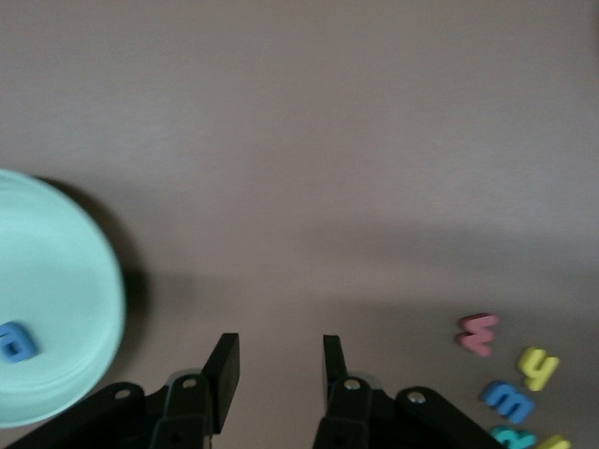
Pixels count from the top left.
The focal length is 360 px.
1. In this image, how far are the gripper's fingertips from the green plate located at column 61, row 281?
Around 8.8 inches, I'd say.
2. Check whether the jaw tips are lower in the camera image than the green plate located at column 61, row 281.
Yes.
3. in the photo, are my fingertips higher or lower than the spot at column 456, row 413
In the photo, the fingertips appear higher than the spot at column 456, row 413.
